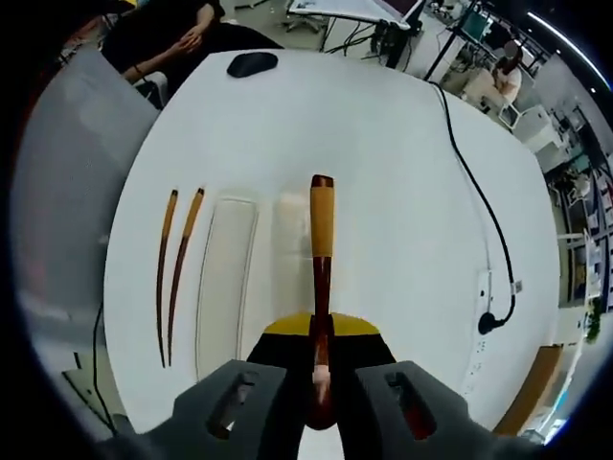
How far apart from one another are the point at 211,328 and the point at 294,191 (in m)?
0.185

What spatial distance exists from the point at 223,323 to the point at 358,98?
38.3 centimetres

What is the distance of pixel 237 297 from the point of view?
0.192 metres

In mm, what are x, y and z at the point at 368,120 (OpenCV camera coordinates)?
(81, -162, 281)

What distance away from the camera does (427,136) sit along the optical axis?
0.292 meters

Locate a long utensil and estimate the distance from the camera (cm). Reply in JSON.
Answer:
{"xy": [323, 240], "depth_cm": 12.6}

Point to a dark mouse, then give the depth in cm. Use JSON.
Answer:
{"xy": [253, 62], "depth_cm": 27.4}

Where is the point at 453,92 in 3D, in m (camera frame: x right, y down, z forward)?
(1.237, -1.188, 1.225)

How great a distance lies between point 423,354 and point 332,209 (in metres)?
0.227

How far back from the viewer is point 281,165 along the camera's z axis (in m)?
0.241

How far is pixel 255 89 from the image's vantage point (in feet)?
0.913

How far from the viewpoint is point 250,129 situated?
25.2 centimetres

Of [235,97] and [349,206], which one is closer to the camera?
[349,206]

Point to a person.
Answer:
(173, 37)

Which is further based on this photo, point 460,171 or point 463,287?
point 460,171

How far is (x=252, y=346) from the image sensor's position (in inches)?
7.06

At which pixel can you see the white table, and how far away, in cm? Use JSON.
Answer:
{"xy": [402, 173], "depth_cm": 26.0}

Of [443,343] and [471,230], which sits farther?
[471,230]

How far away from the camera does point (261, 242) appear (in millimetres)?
212

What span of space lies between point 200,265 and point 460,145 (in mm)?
470

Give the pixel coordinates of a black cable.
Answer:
[484, 200]

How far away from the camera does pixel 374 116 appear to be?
286 mm
